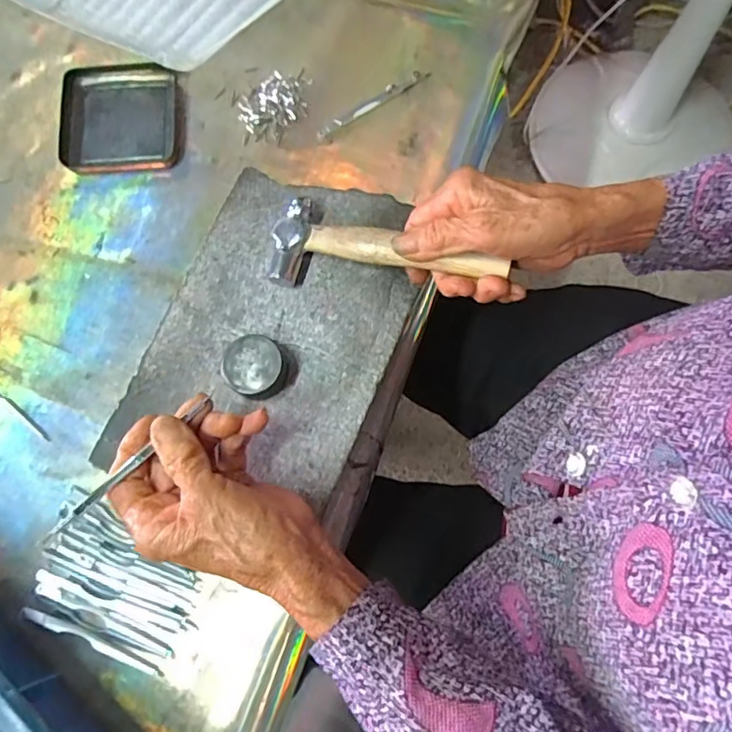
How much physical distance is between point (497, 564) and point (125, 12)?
56.0 centimetres

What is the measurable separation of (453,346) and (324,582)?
309 millimetres

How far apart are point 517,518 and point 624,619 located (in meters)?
0.083

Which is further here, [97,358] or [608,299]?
[608,299]

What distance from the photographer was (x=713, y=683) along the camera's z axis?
0.670 ft

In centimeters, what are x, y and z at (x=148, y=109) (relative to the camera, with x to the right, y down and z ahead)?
(-19.4, -22.9, 48.9)

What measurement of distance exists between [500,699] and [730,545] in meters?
0.123

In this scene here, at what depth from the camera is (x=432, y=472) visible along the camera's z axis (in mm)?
929

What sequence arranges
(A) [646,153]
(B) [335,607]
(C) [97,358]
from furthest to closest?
1. (A) [646,153]
2. (C) [97,358]
3. (B) [335,607]

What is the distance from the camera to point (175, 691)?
366 millimetres

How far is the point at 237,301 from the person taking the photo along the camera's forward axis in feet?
1.216

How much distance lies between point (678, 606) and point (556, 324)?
0.309m

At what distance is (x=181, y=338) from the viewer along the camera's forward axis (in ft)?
1.198

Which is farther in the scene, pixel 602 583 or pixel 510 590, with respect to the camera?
pixel 510 590

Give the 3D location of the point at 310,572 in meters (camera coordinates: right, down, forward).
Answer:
(-0.026, 0.097, 0.257)

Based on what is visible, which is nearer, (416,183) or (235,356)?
(235,356)

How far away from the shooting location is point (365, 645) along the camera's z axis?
25.0 centimetres

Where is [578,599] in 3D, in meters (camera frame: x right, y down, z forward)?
(0.110, 0.120, 0.282)

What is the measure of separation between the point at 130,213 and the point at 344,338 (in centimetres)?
24.2

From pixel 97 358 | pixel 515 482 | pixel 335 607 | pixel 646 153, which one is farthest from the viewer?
pixel 646 153

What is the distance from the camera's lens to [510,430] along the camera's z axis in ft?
1.336

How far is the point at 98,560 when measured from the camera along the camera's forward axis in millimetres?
383

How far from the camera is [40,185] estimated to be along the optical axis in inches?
18.90
